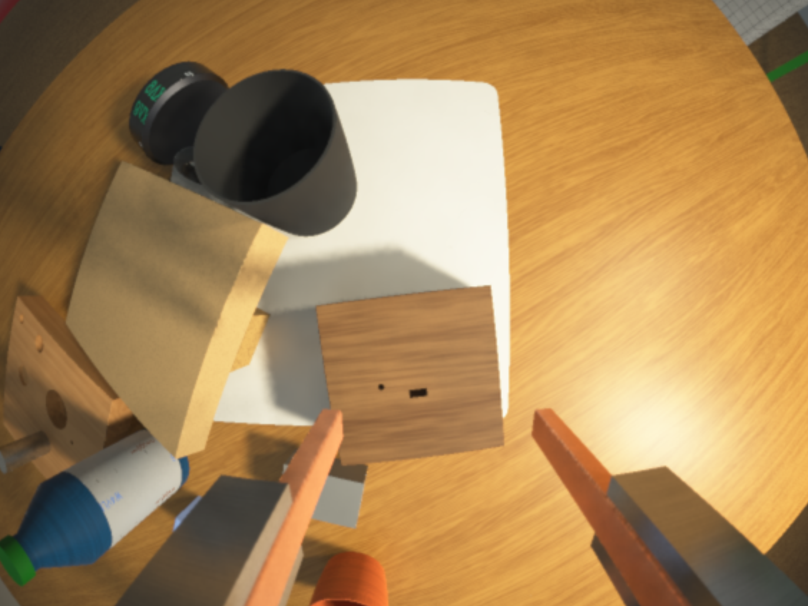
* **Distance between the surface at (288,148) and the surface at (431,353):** 191 mm
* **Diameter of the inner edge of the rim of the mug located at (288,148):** 78 mm
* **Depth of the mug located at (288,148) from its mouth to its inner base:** 105 mm
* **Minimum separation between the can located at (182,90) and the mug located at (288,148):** 45 mm
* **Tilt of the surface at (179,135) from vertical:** 0°
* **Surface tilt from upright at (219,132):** 0°
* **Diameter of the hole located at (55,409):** 42 mm
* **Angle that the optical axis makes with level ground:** 90°
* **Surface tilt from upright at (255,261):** 15°
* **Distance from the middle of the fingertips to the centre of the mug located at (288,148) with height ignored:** 162 mm
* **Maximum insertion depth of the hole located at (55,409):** 20 mm
